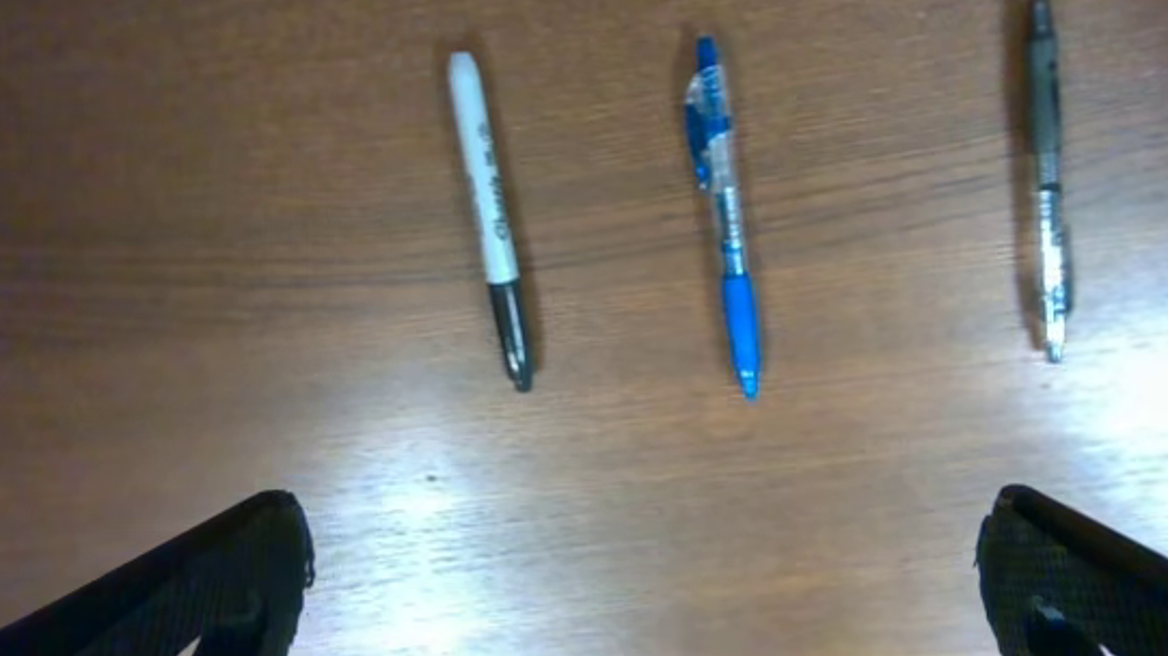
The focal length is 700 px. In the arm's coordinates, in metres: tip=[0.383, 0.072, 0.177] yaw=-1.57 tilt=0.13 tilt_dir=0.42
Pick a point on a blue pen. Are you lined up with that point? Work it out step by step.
Blue pen: pixel (722, 212)
Where the gripper would land: (676, 204)
Gap right in the image ≈ 0.017 m
Gap up in the image ≈ -0.002 m
Image right, in the arm's axes = (cos(yaw), sin(yaw)) = (cos(-1.57), sin(-1.57)) = (0.001, -1.000)
Image up, in the arm's axes = (-sin(yaw), cos(yaw)) = (1.000, 0.001)
Move = gap right × image right + gap up × image up = 0.017 × (0.001, -1.000) + (-0.002) × (1.000, 0.001) = (-0.002, -0.017) m
Goal = tip + move = (0.383, 0.072) + (-0.002, -0.017) = (0.381, 0.055) m
Distance to move = √((-0.002)² + (-0.017)²) = 0.017 m
Lined up (within 0.02 m)? 0.017 < 0.02, so yes
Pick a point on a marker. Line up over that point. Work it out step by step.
Marker: pixel (491, 212)
Where the gripper would land: (676, 204)
Gap right in the image ≈ -0.070 m
Gap up in the image ≈ -0.003 m
Image right, in the arm's axes = (cos(yaw), sin(yaw)) = (cos(-1.57), sin(-1.57)) = (0.001, -1.000)
Image up, in the arm's axes = (-sin(yaw), cos(yaw)) = (1.000, 0.001)
Move = gap right × image right + gap up × image up = -0.070 × (0.001, -1.000) + (-0.003) × (1.000, 0.001) = (-0.003, 0.070) m
Goal = tip + move = (0.383, 0.072) + (-0.003, 0.070) = (0.380, 0.142) m
Distance to move = √((-0.003)² + 0.070²) = 0.070 m
Lined up before the move (within 0.02 m)? 0.070 ≥ 0.02, so no
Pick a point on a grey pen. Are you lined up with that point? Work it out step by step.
Grey pen: pixel (1050, 169)
Where the gripper would land: (676, 204)
Gap right in the image ≈ 0.137 m
Gap up in the image ≈ 0.018 m
Image right, in the arm's axes = (cos(yaw), sin(yaw)) = (cos(-1.57), sin(-1.57)) = (0.001, -1.000)
Image up, in the arm's axes = (-sin(yaw), cos(yaw)) = (1.000, 0.001)
Move = gap right × image right + gap up × image up = 0.137 × (0.001, -1.000) + 0.018 × (1.000, 0.001) = (0.018, -0.137) m
Goal = tip + move = (0.383, 0.072) + (0.018, -0.137) = (0.401, -0.065) m
Distance to move = √(0.018² + (-0.137)²) = 0.138 m
Lined up (within 0.02 m)? 0.138 ≥ 0.02, so no
